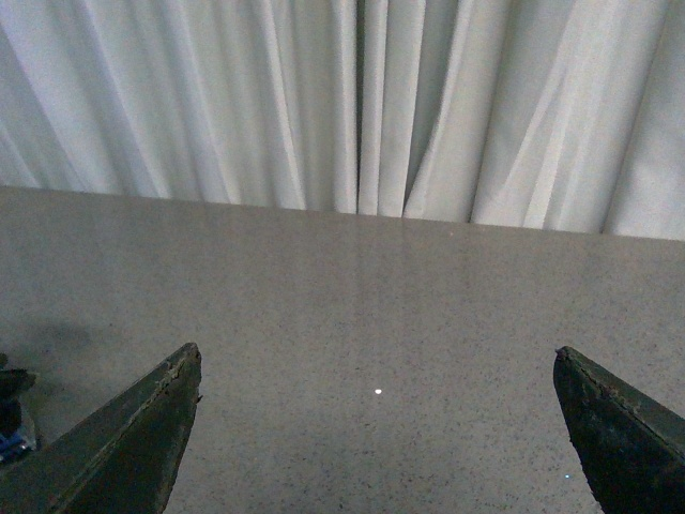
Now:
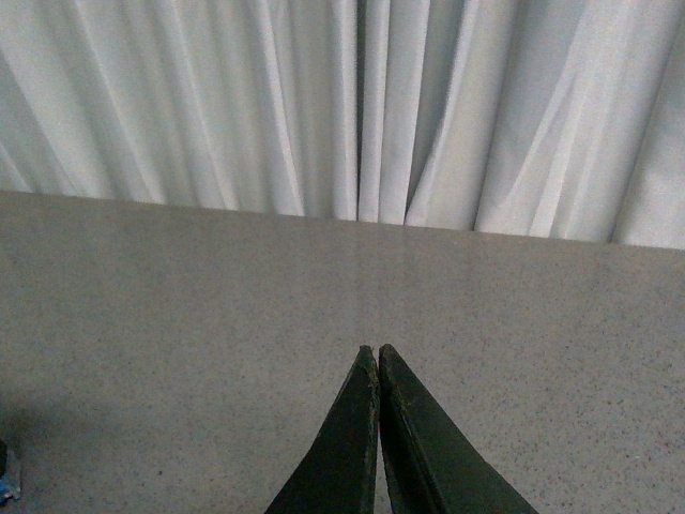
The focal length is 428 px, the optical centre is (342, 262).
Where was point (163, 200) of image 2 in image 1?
[169, 196]
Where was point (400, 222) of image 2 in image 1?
[399, 215]
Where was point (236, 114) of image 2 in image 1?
[239, 110]
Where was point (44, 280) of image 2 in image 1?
[55, 269]
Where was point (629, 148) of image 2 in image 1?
[619, 142]
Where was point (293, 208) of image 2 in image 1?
[295, 202]
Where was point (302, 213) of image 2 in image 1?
[303, 207]
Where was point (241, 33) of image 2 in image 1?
[245, 32]
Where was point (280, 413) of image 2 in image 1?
[284, 390]
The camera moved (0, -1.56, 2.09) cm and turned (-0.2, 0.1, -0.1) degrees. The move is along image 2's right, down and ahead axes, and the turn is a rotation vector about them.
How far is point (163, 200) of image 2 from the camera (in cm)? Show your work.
In image 1: (169, 196)
Lens distortion: small
Corrected for the turn = (169, 196) rotated by (0.2, -0.1, 0.1) degrees = (168, 194)
Disparity in y = 194 − 200 = -6 px, too small to triangulate
Estimated depth ≈ 77.0 cm
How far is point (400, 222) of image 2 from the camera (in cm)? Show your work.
In image 1: (399, 215)
Lens distortion: small
Corrected for the turn = (399, 215) rotated by (0.2, -0.1, 0.1) degrees = (398, 214)
Disparity in y = 214 − 222 = -8 px, too small to triangulate
Estimated depth ≈ 64.7 cm
